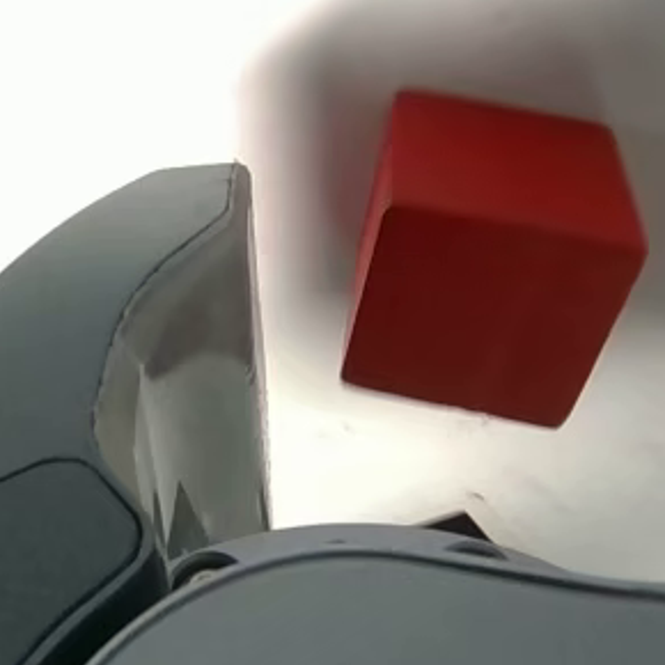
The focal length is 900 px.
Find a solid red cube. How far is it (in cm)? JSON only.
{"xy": [503, 253], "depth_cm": 13.6}
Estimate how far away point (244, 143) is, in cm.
17.8
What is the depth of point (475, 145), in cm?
15.1
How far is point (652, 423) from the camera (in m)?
0.20
